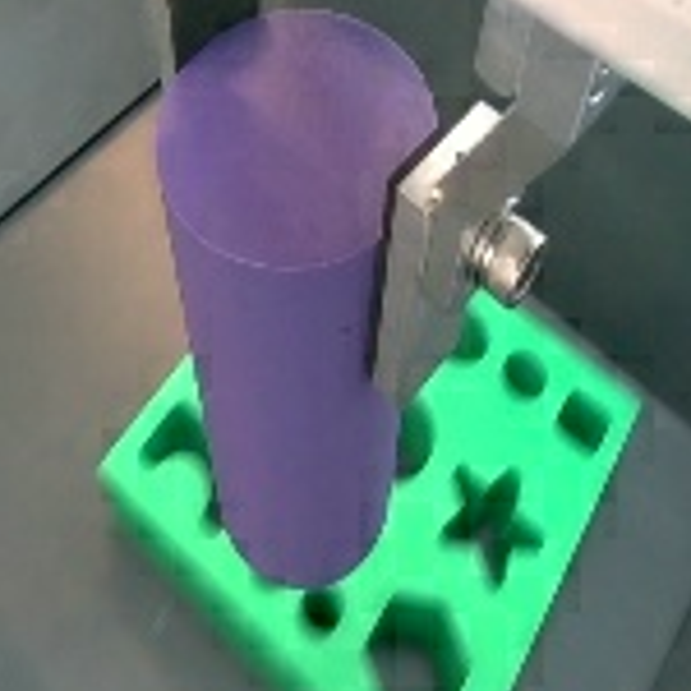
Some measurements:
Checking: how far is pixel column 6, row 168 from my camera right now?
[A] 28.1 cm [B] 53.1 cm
B
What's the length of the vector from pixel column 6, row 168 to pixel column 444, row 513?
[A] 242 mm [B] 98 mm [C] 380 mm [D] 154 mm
C
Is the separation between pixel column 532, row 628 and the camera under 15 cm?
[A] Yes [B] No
B
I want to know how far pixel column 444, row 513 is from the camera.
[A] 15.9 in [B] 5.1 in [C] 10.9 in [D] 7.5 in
A
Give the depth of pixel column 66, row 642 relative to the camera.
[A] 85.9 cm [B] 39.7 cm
B
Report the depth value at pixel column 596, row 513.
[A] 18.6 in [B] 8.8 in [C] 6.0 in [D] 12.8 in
A
